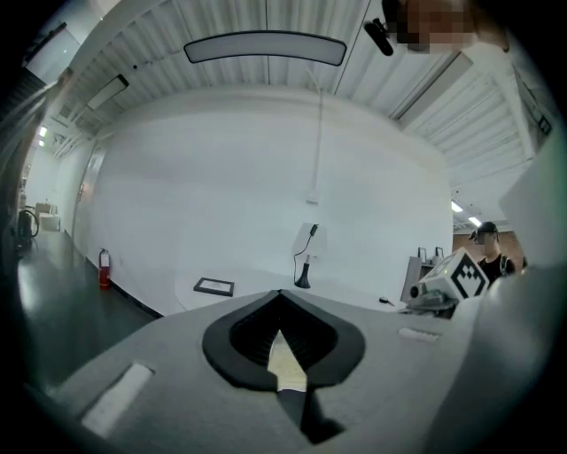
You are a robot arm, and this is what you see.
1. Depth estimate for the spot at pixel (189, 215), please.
The spot at pixel (189, 215) sits about 36.4 inches away.
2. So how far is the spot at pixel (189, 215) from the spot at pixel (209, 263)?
Approximately 16.0 inches.
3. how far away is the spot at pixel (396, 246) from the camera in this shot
Its depth is about 37.4 inches.
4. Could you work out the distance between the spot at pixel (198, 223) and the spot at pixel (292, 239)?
About 28.2 inches apart.
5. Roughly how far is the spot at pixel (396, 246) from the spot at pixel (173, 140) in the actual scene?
Close to 91.5 inches.
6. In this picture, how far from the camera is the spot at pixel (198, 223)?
The camera is 36.3 inches from the spot at pixel (198, 223).
